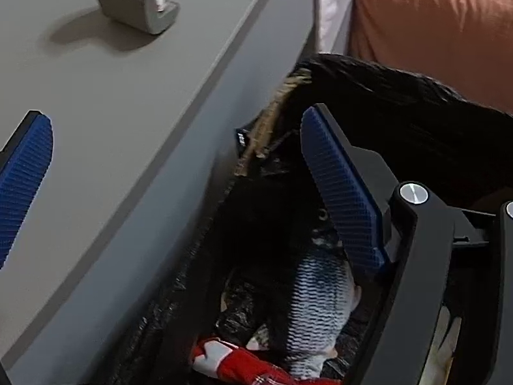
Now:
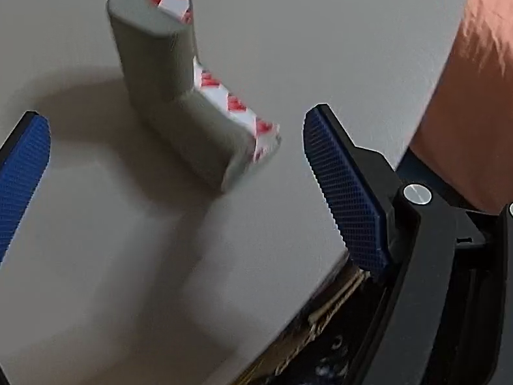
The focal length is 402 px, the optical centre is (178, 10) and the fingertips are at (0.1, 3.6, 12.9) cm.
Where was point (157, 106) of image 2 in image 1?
[113, 0]
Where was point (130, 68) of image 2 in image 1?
out of view
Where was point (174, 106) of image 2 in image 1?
out of view
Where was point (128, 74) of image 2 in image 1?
[100, 0]
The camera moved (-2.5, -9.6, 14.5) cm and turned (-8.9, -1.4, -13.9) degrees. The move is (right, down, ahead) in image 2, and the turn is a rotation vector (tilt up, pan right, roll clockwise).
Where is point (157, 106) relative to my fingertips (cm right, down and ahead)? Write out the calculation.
Match in image 1: (113, 0)
Lens distortion: small
Without the rotation = (113, 0) rotated by (8.9, 1.4, 13.9) degrees = (134, -77)
Shift in y = -77 - 106 = -183 px
Pixels from centre = -77 - 10 = -87 px
Depth = (focal length * move down - pixels from centre * move ahead) / shift = (402 * (-9.6) - (-87) * 14.5) / (-183) = (-3859.2 - (-1261.5)) / (-183) = -2597.7 / (-183) = 14.2 cm
Right of the camera = (x - centre x) * depth / focal length = (157 - 178) * 14.2 / 402 = -0.7 cm
Down from the camera = (y - centre y) * depth / focal length = (106 - 10) * 14.2 / 402 = 3.4 cm
From the fingertips = (right, down, depth) - fingertips = (-0.7, 3.4, 14.2) - (0.1, 3.6, 12.9) = (-0.8, -0.2, 1.3) cm
Between the fingers? maybe
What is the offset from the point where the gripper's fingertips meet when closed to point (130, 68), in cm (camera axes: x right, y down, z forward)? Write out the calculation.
Match in image 1: out of view, so can't triangulate
Depth ~ 14.0 cm
Right of the camera = (x - centre x) * depth / focal length = (130 - 178) * 14.0 / 402 = -1.7 cm
Down from the camera = (y - centre y) * depth / focal length = (68 - 10) * 14.0 / 402 = 2.0 cm
From the fingertips = (right, down, depth) - fingertips = (-1.7, 2.0, 14.0) - (0.1, 3.6, 12.9) = (-1.8, -1.6, 1.1) cm
Between the fingers? maybe
